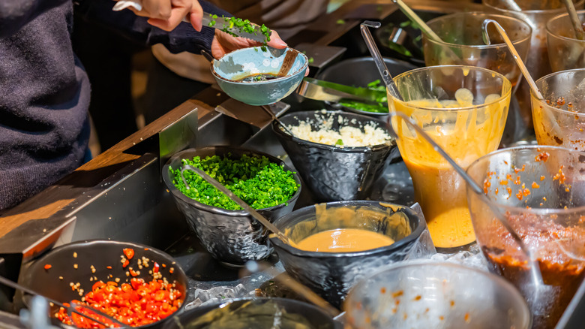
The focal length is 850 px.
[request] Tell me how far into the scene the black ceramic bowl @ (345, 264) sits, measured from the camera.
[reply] ~0.925 metres
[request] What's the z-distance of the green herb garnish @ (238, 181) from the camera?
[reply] ~1.171 metres
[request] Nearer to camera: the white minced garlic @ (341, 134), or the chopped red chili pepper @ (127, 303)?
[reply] The chopped red chili pepper
